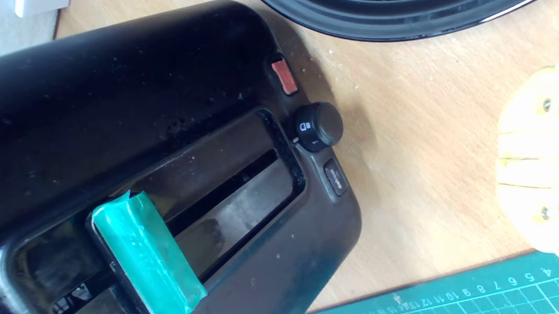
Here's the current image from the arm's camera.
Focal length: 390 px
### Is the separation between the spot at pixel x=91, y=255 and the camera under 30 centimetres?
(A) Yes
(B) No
A

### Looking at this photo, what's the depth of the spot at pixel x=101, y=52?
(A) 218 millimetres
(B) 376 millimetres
A

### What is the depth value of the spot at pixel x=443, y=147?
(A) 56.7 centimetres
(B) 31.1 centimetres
B

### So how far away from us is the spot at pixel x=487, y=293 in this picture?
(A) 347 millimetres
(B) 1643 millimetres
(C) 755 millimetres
A

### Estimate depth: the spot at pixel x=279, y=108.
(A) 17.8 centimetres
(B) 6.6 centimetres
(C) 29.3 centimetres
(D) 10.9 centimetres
C

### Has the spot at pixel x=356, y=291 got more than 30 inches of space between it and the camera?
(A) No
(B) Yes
A

